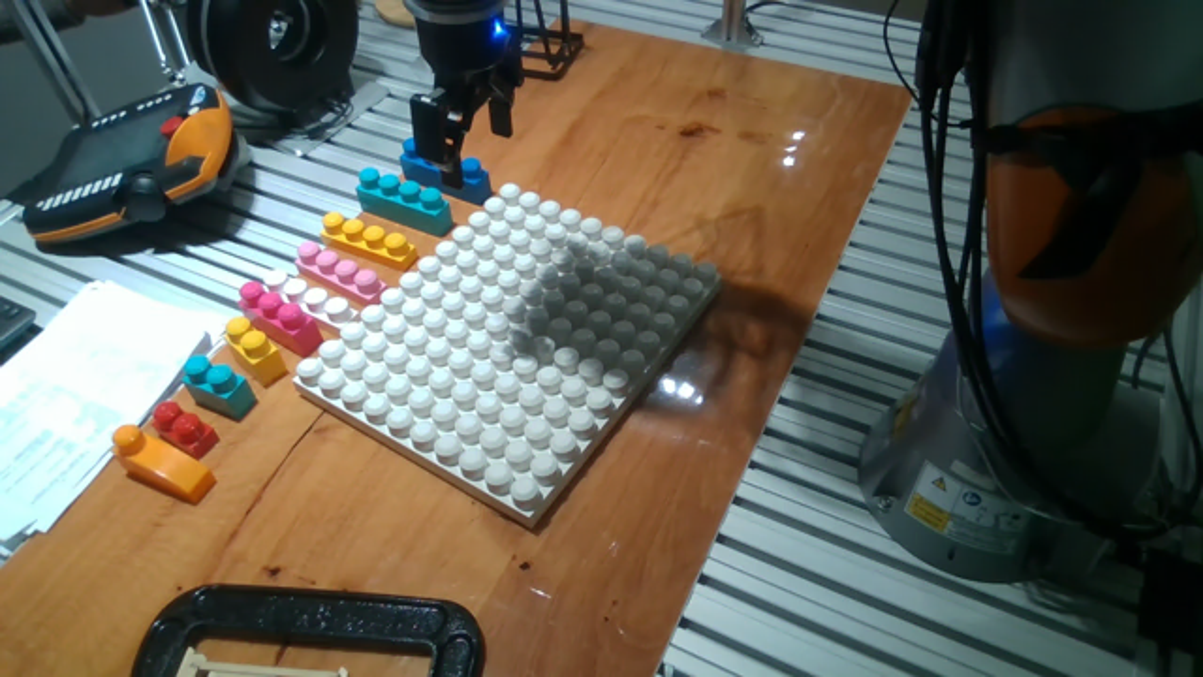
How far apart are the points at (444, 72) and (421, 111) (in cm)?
3.8
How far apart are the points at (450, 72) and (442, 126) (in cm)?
4.5
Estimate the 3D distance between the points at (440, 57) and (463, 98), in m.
0.044
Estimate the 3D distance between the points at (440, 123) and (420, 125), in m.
0.020
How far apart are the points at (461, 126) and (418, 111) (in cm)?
4.5
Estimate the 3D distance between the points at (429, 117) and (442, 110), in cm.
1.3
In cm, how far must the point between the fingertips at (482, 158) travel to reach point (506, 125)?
4.5
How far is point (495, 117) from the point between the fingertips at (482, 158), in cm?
4.7
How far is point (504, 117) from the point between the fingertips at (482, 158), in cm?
4.8
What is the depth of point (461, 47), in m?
0.709
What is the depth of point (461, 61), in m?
0.718
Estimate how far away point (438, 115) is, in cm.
72.4
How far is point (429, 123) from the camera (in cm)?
73.3
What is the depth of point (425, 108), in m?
0.724
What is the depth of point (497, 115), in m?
0.849
